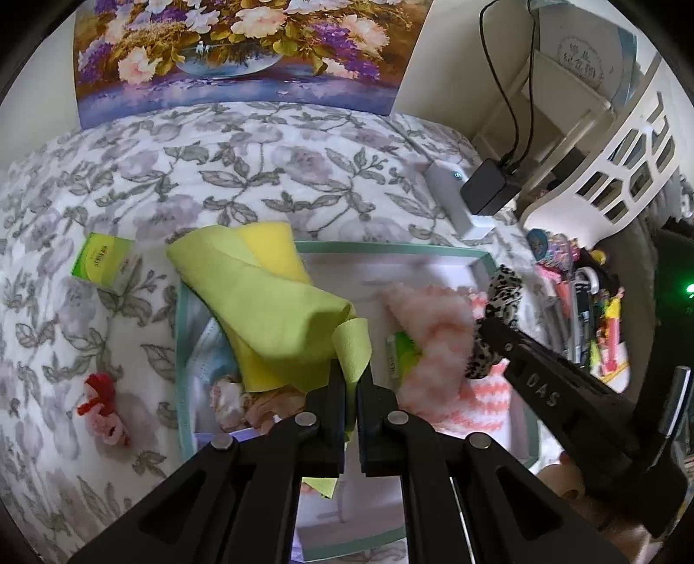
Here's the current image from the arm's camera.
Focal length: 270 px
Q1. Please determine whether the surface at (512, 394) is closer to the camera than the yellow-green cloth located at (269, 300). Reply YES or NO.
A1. NO

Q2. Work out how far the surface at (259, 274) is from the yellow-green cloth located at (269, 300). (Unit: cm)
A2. 1.6 centimetres

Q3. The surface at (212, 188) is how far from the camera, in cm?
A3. 23.6 centimetres

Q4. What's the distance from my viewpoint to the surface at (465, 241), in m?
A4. 0.301 metres

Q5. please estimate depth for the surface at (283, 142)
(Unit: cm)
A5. 28.5 centimetres

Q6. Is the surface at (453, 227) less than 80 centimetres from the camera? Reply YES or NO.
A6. YES

